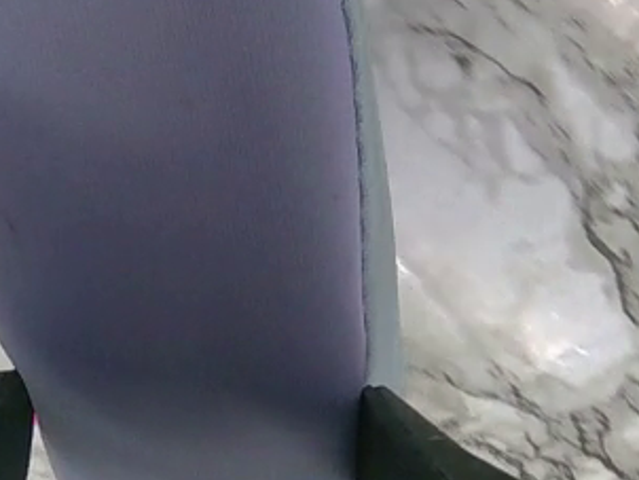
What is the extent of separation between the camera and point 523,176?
17.4cm

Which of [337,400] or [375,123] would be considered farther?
[375,123]

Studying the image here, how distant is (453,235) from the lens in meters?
0.180

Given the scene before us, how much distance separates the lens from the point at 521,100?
0.166 meters

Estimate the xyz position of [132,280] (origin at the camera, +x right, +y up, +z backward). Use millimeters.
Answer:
(-29, -6, -125)

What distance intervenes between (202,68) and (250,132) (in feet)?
0.038

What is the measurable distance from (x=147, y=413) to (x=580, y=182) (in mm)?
99

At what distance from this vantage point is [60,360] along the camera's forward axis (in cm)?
13.2

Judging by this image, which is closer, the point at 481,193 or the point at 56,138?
the point at 56,138

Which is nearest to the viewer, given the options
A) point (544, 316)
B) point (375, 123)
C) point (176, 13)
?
point (176, 13)

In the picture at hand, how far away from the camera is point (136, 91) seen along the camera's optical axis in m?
0.111

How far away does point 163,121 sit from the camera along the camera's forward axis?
0.114 m

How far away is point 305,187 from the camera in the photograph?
12.6 centimetres

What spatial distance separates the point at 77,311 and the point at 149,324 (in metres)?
0.012

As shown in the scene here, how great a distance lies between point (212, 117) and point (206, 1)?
0.051ft

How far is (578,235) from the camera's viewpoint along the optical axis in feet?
0.597

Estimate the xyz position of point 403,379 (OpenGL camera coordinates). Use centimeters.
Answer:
(1.9, -3.3, -19.9)
